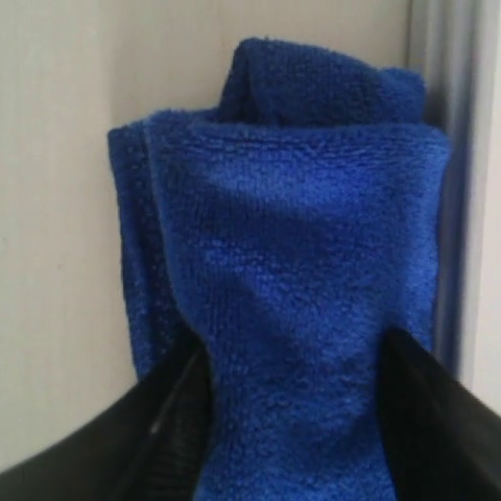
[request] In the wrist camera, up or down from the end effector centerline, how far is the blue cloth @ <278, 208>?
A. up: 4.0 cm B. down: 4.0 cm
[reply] A. up: 4.0 cm
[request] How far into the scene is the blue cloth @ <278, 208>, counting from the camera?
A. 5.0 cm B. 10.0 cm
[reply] B. 10.0 cm
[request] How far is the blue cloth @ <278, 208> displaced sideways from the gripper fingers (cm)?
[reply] Left: 0.4 cm.
